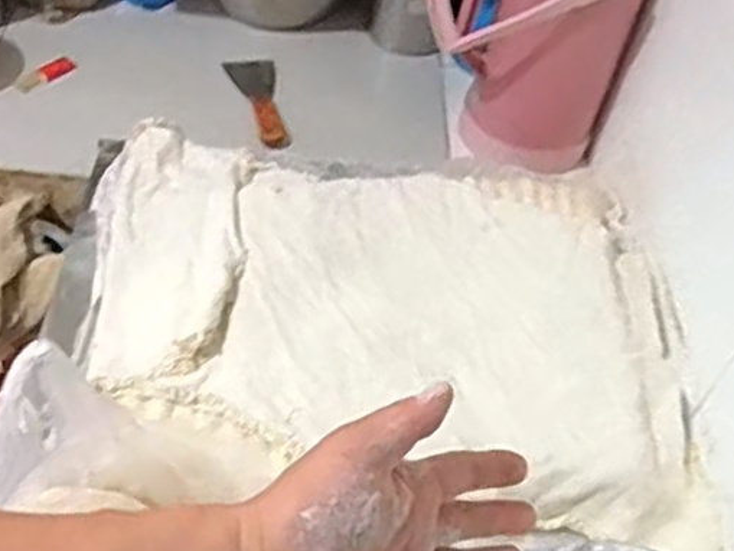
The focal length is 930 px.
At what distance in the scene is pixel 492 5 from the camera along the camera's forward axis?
1081 millimetres

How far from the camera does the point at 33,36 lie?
1254 millimetres

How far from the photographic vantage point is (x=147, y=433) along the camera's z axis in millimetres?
689

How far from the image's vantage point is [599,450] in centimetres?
79.8

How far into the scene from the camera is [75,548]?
1.138 ft

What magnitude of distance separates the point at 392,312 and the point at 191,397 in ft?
0.673

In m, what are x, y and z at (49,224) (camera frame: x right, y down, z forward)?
(-0.386, -0.062, 1.106)

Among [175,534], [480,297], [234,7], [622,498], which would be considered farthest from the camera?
[234,7]

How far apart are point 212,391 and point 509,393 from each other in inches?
10.21

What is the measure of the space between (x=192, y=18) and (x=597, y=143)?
0.578 m

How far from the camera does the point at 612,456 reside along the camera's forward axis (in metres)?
0.798

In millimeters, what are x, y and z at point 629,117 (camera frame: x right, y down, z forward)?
(304, -184, 1130)

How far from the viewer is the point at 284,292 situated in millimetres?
876

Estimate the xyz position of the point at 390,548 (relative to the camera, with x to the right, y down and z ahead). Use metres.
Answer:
(0.010, 0.119, 0.408)

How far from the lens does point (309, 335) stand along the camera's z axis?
2.800 feet

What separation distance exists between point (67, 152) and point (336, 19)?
424 mm

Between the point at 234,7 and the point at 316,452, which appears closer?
the point at 316,452

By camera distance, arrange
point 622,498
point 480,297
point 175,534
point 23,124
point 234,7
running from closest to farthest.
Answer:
point 175,534 < point 622,498 < point 480,297 < point 23,124 < point 234,7

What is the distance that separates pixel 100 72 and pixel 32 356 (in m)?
0.773

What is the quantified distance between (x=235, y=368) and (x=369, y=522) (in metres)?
0.458

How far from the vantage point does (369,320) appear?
86.7 centimetres

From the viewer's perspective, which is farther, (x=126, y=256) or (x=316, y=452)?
(x=126, y=256)

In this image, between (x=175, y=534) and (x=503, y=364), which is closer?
(x=175, y=534)
